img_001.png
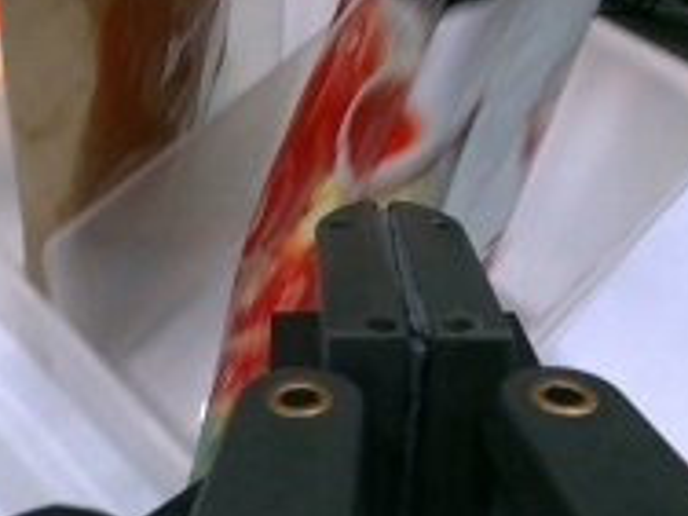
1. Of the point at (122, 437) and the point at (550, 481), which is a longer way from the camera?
the point at (122, 437)
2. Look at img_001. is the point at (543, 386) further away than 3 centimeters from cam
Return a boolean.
true
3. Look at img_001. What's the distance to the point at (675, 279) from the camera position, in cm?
27.9 centimeters
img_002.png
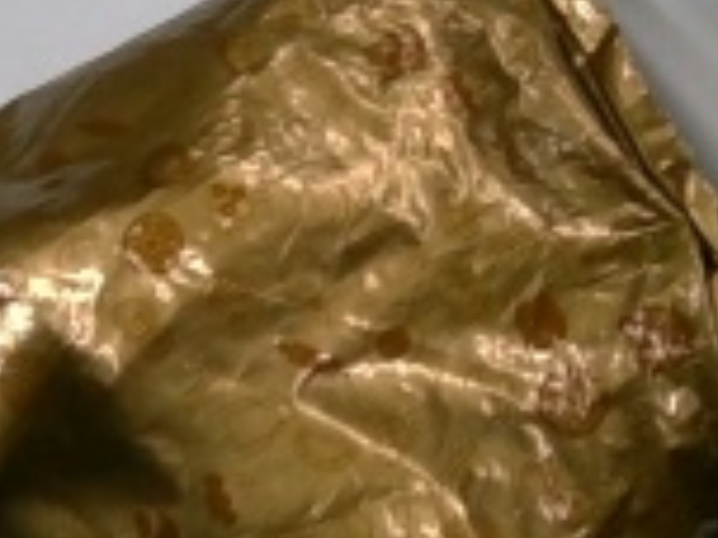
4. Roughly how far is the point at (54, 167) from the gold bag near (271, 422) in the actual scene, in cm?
3.7 centimeters
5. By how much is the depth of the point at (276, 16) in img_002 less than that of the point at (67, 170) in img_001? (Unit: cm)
5.2 centimeters
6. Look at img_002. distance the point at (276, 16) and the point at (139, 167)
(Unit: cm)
2.2 centimeters
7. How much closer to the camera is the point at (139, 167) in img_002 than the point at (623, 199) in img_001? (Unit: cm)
11.0 centimeters
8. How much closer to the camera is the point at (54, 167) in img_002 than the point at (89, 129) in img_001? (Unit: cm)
4.8 centimeters
